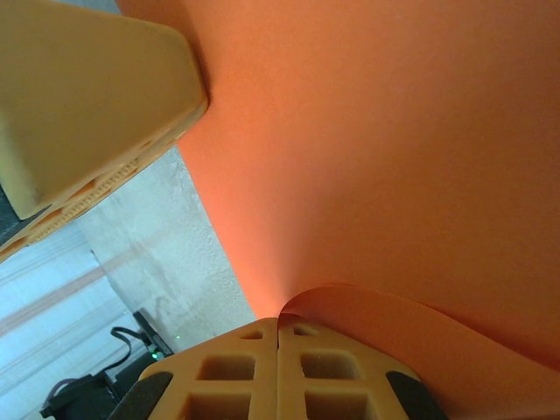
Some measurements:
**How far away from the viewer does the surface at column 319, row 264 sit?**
Estimated at 0.07 meters.

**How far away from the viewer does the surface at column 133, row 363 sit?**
Estimated at 0.45 meters.

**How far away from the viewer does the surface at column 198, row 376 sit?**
Estimated at 0.06 meters.

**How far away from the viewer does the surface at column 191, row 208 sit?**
Estimated at 0.12 meters.

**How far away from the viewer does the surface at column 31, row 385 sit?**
Estimated at 0.65 meters.

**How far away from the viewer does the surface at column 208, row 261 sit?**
Estimated at 0.14 meters.

